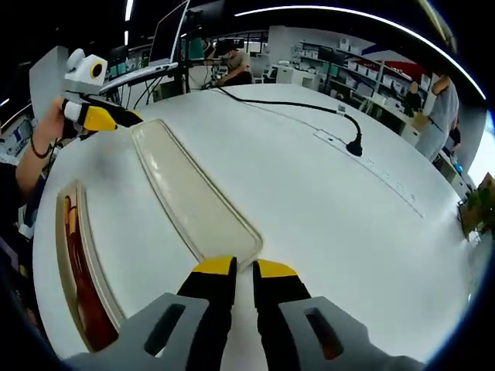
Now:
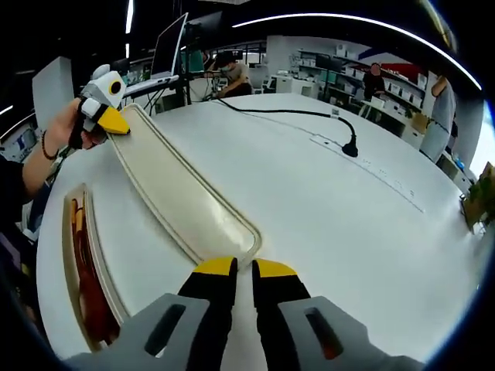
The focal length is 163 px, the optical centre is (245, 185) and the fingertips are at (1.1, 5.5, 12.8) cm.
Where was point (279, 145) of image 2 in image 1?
[283, 140]
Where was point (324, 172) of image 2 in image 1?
[329, 172]
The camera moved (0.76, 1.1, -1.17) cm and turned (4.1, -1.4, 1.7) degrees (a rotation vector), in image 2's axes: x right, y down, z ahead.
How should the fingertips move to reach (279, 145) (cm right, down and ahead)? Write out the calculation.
Same point in image 1: (283, 140)
Lens distortion: small
Without the rotation = (283, 140) rotated by (-4.1, 1.4, -1.7) degrees = (285, 151)
Disparity in x = 285 - 279 = 6 px, too small to triangulate
Estimated depth ≈ 28.6 cm
Right of the camera ≈ 6.2 cm
Down from the camera ≈ -7.3 cm
From the fingertips = (right, down, depth) - fingertips = (6.2, -7.3, 28.6) - (1.1, 5.5, 12.8) = (5.1, -12.8, 15.8) cm
Between the fingers? no
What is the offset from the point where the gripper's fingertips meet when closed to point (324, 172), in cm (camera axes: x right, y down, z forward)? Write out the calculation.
Same point in image 1: (329, 172)
Lens distortion: small
Without the rotation = (329, 172) rotated by (-4.1, 1.4, -1.7) degrees = (334, 181)
Disparity in x = 334 - 324 = 10 px
Pixels from centre = 334 - 245 = 89 px
Depth = (focal length * move right - pixels from centre * move ahead) / disparity = (163 * 0.76 - 89 * (-1.17)) / 10 = (123.88 - (-104.13)) / 10 = 228.01 / 10 = 22.8 cm
Right of the camera ≈ 12.1 cm
Down from the camera ≈ -2.0 cm
From the fingertips = (right, down, depth) - fingertips = (12.1, -2.0, 22.8) - (1.1, 5.5, 12.8) = (11.0, -7.5, 10.0) cm
Between the fingers? no
